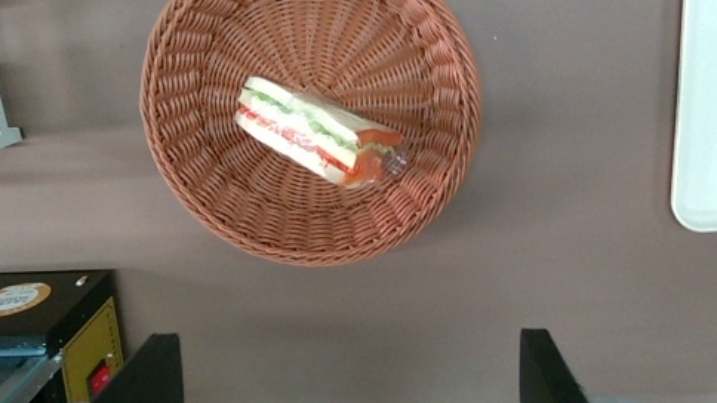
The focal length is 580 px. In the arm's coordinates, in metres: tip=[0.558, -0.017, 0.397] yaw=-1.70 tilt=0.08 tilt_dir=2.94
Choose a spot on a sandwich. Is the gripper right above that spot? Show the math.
Sandwich: at (316, 134)
Going straight down, the gripper lands at: (376, 86)
Error right in the image ≈ -0.045 m
Error up in the image ≈ -0.023 m
Image right, in the arm's axes = (cos(yaw), sin(yaw)) = (cos(-1.70), sin(-1.70)) = (-0.129, -0.992)
Image up, in the arm's axes = (-sin(yaw), cos(yaw)) = (0.992, -0.129)
Move = error right × image right + error up × image up = -0.045 × (-0.129, -0.992) + (-0.023) × (0.992, -0.129) = (-0.017, 0.048) m
Target = tip + move = (0.558, -0.017) + (-0.017, 0.048) = (0.541, 0.031) m
Distance to move = √((-0.017)² + 0.048²) = 0.051 m
Lined up (within 0.02 m)? 0.051 ≥ 0.02, so no
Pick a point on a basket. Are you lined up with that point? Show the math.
Basket: at (208, 15)
Going straight down, the gripper lands at: (376, 86)
Error right in the image ≈ -0.147 m
Error up in the image ≈ 0.067 m
Image right, in the arm's axes = (cos(yaw), sin(yaw)) = (cos(-1.70), sin(-1.70)) = (-0.129, -0.992)
Image up, in the arm's axes = (-sin(yaw), cos(yaw)) = (0.992, -0.129)
Move = error right × image right + error up × image up = -0.147 × (-0.129, -0.992) + 0.067 × (0.992, -0.129) = (0.085, 0.137) m
Target = tip + move = (0.558, -0.017) + (0.085, 0.137) = (0.643, 0.120) m
Distance to move = √(0.085² + 0.137²) = 0.161 m
Lined up (within 0.02 m)? 0.161 ≥ 0.02, so no
